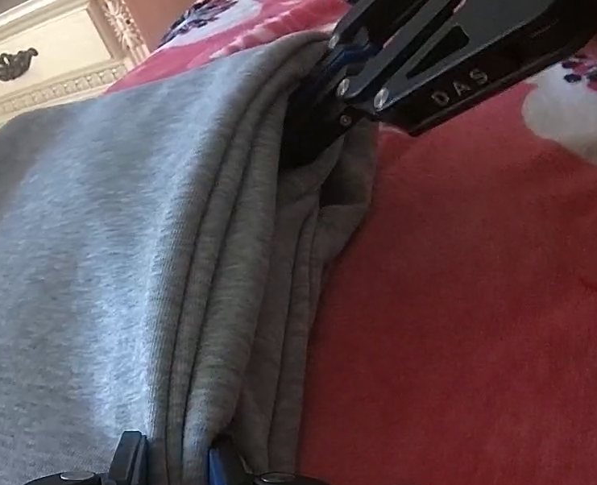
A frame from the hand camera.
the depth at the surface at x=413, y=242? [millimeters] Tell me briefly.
Relative to the camera, the surface at x=413, y=242 sits at a depth of 246 mm.

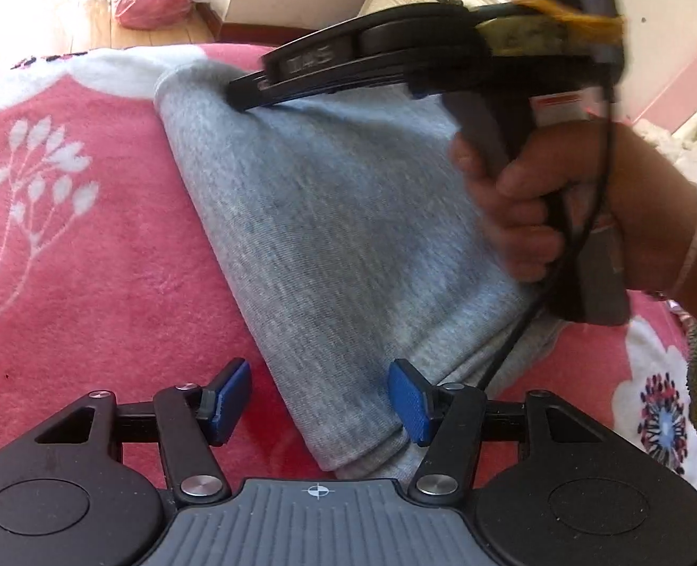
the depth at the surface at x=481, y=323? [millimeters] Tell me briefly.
Relative to the camera, the surface at x=481, y=323 sits at a depth of 186 mm.

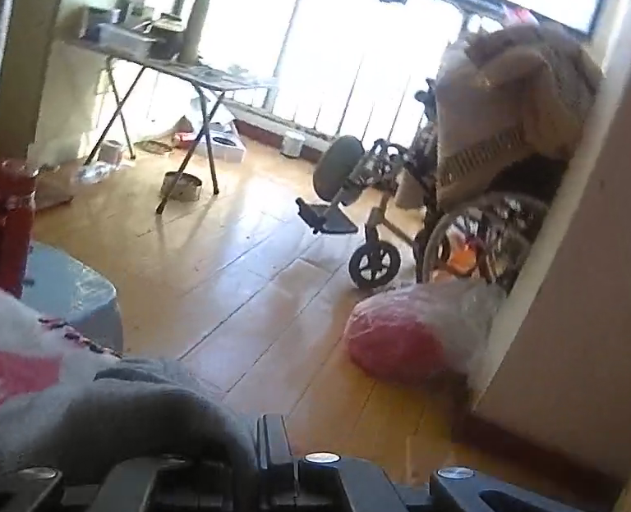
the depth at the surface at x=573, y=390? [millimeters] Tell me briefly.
Relative to the camera, the surface at x=573, y=390 sits at a depth of 1194 mm.

